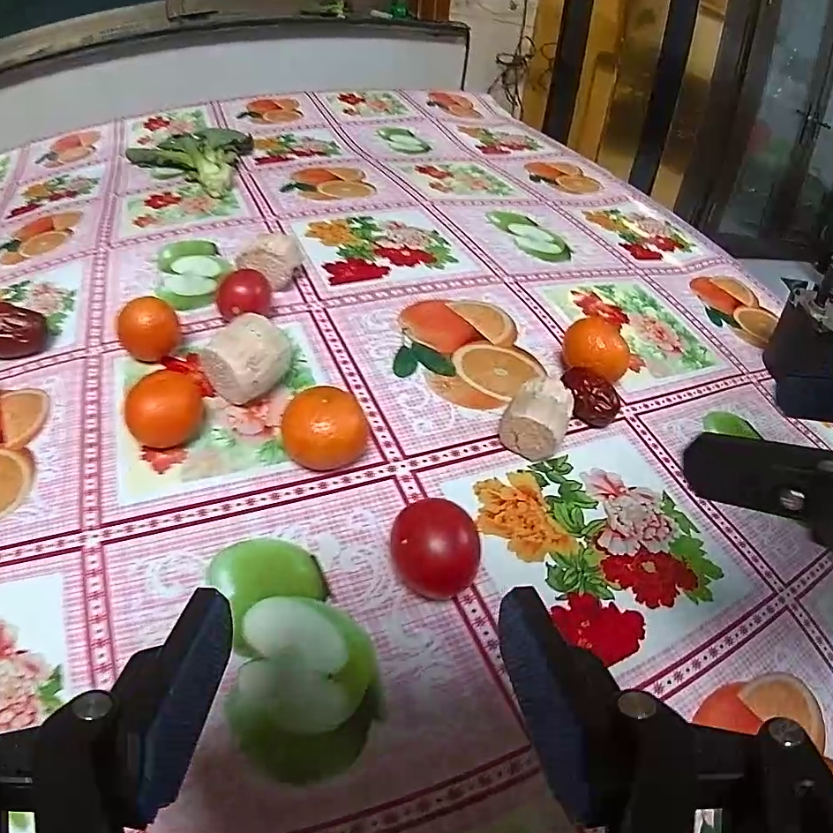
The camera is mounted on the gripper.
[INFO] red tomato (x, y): 436,548
